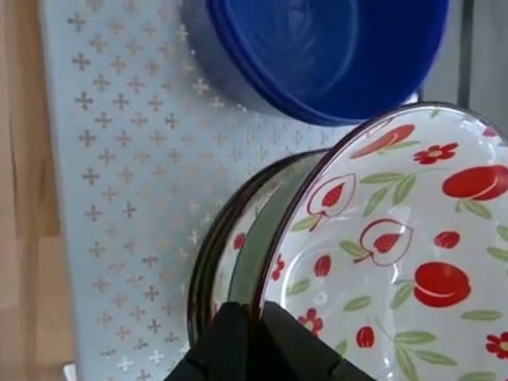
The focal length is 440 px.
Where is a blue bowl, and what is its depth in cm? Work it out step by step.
Location: (321, 61)
Edges: (199, 63), (431, 63)
Size in the image = 431 − 199 = 232 px
Physical size ≈ 10.8 cm
Depth = focal length × physical size / size in the image = 440 × 10.8 / 232 = 20.5 cm
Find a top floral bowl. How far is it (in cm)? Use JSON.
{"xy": [397, 255], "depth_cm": 16.6}
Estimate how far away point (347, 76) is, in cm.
22.5
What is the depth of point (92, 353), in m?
0.20
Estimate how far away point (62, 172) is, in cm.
18.7
